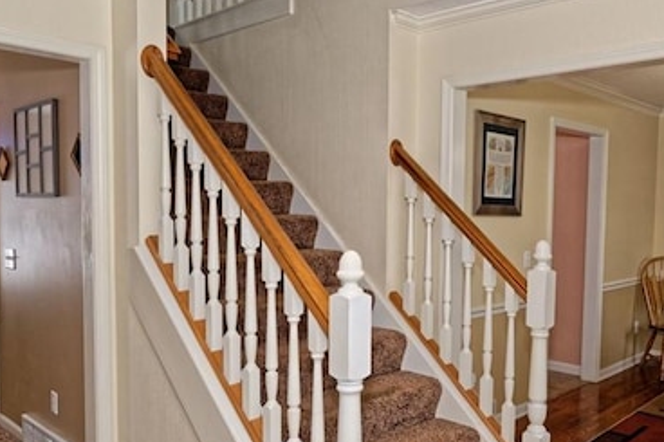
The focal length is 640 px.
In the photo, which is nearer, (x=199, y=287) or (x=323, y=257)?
(x=199, y=287)

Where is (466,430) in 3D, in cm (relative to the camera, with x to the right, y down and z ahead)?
(60, 93, 275)

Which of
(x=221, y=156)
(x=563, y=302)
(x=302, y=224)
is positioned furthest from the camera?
(x=563, y=302)

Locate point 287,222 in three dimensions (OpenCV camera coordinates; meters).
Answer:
(-0.22, 0.01, 3.38)

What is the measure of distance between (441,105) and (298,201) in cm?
98

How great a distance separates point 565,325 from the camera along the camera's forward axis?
201 inches

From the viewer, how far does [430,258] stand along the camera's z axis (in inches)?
121

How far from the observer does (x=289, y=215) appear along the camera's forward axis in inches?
137

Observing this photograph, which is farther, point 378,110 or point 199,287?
point 378,110

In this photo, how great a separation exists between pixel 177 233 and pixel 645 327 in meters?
4.63

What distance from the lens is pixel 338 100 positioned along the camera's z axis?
332 centimetres

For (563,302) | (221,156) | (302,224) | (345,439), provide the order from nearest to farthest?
(345,439)
(221,156)
(302,224)
(563,302)

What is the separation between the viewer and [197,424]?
2381 mm

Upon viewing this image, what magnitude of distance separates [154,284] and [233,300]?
44 centimetres

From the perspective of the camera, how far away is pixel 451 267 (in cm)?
315

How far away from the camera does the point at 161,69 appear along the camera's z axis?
2702mm

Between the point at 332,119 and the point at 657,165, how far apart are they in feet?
12.3

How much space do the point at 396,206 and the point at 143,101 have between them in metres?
1.21

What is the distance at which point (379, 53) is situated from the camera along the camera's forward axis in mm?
3095

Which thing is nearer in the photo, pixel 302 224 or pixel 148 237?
pixel 148 237

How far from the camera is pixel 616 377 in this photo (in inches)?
196

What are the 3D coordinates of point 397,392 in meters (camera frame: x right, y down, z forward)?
(0.29, 0.75, 2.74)

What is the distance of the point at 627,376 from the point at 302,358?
11.4 ft
